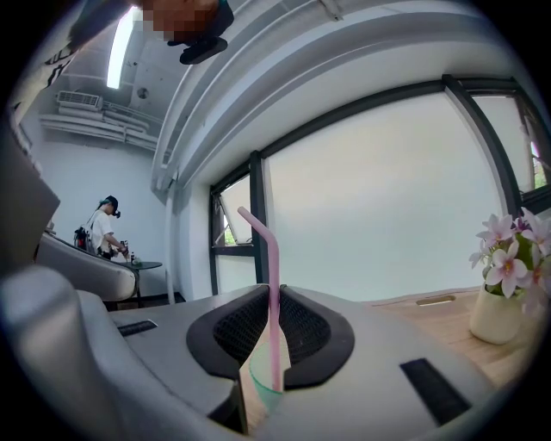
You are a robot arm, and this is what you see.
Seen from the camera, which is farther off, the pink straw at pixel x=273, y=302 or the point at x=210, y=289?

point at x=210, y=289

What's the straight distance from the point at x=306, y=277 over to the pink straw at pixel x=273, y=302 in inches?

30.8

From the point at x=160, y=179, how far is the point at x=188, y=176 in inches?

21.2

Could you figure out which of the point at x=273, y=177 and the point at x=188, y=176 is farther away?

point at x=188, y=176

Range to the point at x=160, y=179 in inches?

63.2

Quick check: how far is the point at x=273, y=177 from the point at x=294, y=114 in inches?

19.8

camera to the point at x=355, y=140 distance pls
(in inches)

25.8

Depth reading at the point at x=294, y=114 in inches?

28.8

